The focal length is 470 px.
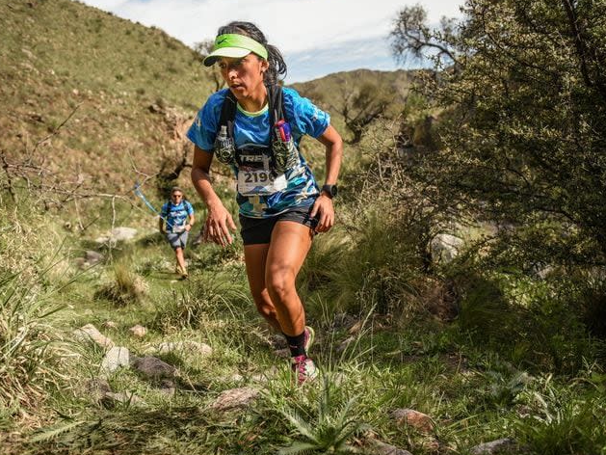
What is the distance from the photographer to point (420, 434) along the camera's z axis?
86.3 inches

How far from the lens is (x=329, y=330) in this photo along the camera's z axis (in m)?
4.26

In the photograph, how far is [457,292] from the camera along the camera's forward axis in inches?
192

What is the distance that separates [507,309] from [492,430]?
2254mm

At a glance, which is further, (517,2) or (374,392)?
(517,2)

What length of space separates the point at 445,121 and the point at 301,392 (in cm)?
469

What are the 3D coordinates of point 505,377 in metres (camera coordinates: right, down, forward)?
(1.36, 1.01, 3.16)

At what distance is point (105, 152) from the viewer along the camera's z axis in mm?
17020

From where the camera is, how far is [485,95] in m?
4.60

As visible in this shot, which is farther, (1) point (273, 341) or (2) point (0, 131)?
(2) point (0, 131)

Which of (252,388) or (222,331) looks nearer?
(252,388)

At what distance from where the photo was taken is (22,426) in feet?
6.92

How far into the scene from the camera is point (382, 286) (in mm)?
5017

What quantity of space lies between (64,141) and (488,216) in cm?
1580

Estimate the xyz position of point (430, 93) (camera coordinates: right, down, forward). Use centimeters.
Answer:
(133, -140, 498)

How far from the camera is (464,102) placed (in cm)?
481

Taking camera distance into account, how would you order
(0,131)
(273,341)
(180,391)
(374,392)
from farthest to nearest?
(0,131), (273,341), (180,391), (374,392)

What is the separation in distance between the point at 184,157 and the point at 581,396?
57.0ft

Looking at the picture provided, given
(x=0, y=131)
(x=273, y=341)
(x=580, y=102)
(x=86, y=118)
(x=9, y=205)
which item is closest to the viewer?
(x=580, y=102)

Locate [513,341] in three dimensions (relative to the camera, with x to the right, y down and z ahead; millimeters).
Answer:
(1720, 936, 3859)

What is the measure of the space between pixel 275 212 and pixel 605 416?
2.05 metres

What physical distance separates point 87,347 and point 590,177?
3808 millimetres

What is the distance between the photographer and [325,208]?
119 inches
